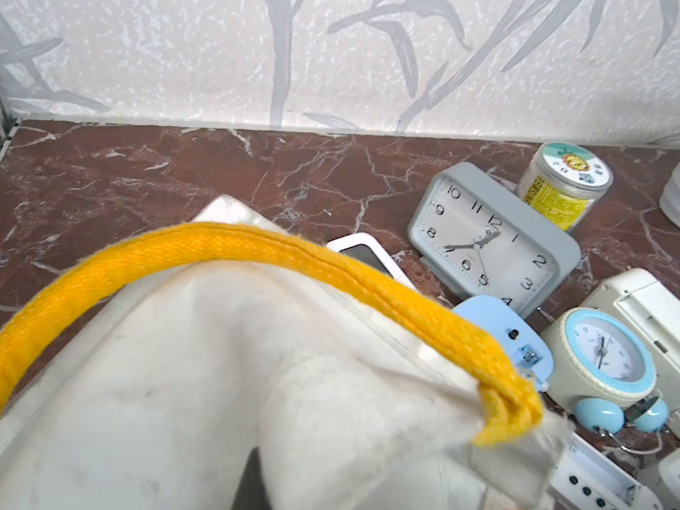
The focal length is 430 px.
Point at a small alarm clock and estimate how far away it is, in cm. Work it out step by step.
Location: (602, 381)
Opposite edges: (550, 376), (654, 365)
Size in the image = √((654 - 550)² + (376 - 365)²) = 105 px
Actual size ≈ 8.7 cm
Depth = focal length × actual size / size in the image = 430 × 8.7 / 105 = 35.6 cm
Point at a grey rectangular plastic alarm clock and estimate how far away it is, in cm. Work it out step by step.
Location: (487, 244)
Opposite edges: (454, 289), (521, 200)
Size in the image = √((521 - 454)² + (289 - 200)²) = 111 px
Actual size ≈ 11.2 cm
Depth = focal length × actual size / size in the image = 430 × 11.2 / 111 = 43.4 cm
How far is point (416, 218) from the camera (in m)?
0.489
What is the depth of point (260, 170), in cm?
56.2
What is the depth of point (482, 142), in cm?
67.2
